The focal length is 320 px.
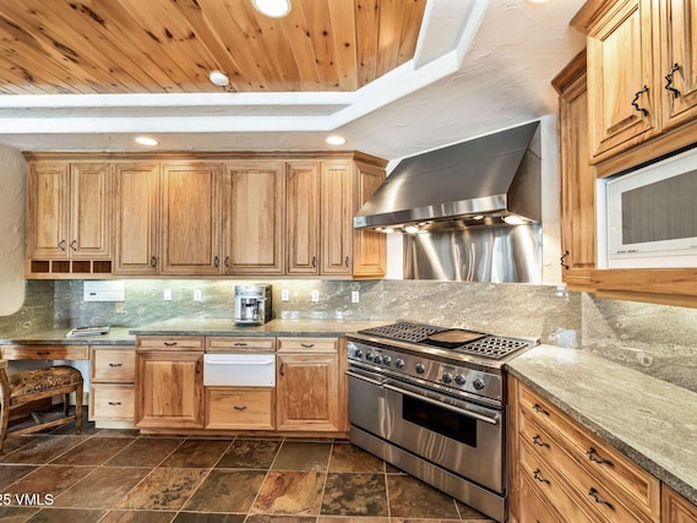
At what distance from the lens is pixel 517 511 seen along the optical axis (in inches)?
68.0

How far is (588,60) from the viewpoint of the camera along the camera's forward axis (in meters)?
1.34

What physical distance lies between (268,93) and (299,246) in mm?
1262

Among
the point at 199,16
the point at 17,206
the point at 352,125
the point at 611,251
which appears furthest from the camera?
the point at 17,206

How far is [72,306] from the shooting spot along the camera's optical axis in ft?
11.2

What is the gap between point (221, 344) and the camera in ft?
8.87

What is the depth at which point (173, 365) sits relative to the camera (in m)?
2.73

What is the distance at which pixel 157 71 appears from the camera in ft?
6.70

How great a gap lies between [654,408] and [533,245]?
129 cm

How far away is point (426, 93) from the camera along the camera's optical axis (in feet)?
6.14

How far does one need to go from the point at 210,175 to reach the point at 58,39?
133 cm

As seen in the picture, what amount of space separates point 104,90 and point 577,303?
351 centimetres

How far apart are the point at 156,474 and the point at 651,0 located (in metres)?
3.56

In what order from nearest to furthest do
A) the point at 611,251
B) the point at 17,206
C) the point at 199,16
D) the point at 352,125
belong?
1. the point at 611,251
2. the point at 199,16
3. the point at 352,125
4. the point at 17,206

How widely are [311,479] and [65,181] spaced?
3.40m

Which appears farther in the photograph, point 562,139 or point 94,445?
point 94,445

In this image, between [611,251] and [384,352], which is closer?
[611,251]

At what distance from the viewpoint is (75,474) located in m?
2.29

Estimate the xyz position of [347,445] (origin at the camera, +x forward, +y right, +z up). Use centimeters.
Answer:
(262, 0, -150)

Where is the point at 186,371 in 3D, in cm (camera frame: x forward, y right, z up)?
(272, -134, -92)

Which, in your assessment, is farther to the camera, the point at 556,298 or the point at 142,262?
the point at 142,262

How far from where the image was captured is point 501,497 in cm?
180

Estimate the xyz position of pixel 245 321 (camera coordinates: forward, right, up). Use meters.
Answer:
(2.96, -0.93, -0.55)
